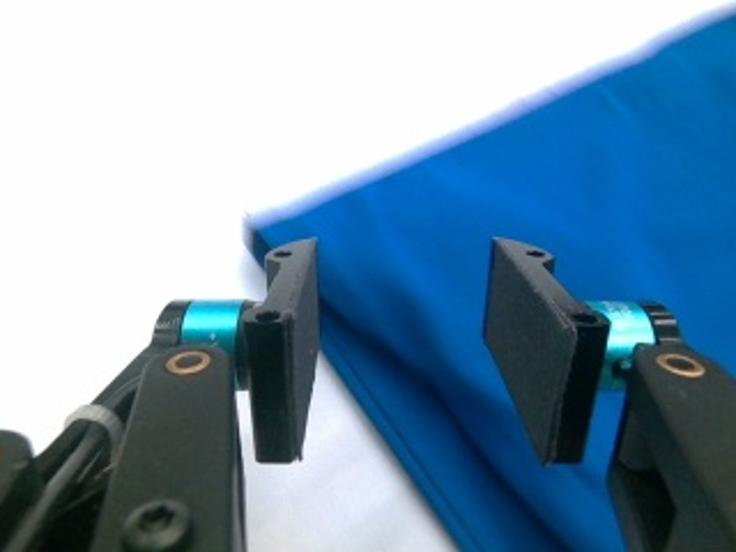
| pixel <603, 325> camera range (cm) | 7 |
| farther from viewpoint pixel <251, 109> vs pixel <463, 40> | pixel <463, 40> |
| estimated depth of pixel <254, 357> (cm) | 8 |
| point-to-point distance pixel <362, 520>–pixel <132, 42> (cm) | 20 |
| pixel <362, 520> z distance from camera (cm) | 13 |
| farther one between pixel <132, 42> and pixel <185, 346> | pixel <132, 42> |
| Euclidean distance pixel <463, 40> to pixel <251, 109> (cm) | 12 |
